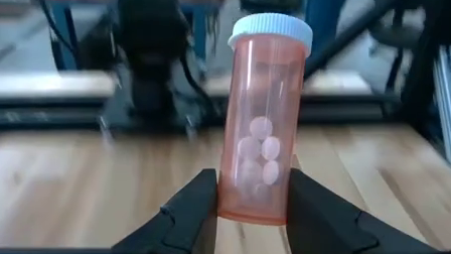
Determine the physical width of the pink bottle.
0.9 inches
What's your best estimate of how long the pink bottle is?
2.7 inches
